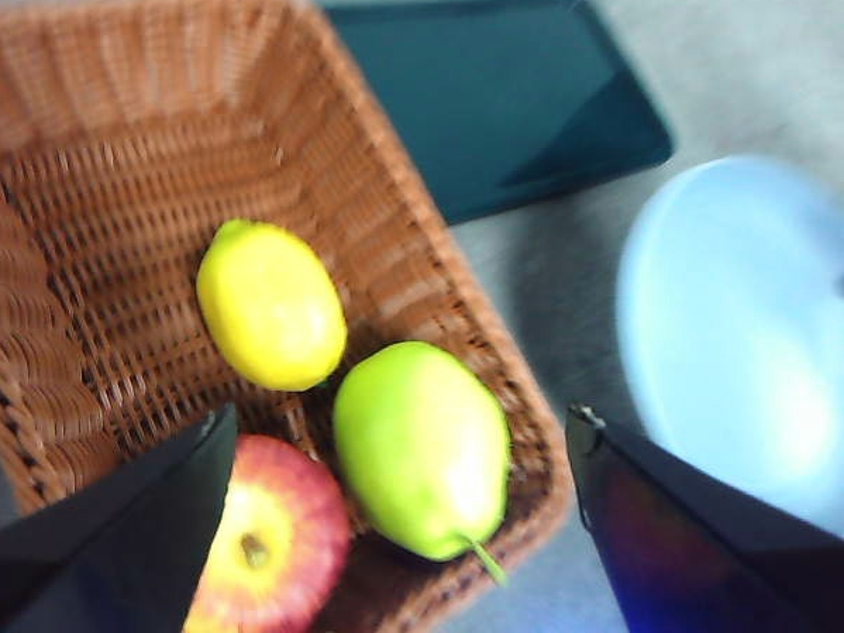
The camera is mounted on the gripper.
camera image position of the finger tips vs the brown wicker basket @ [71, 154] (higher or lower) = Lower
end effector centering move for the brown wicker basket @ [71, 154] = Left by 0.156 meters, up by 0.028 meters
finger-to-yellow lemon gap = 0.135 meters
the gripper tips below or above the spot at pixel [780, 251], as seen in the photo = Below
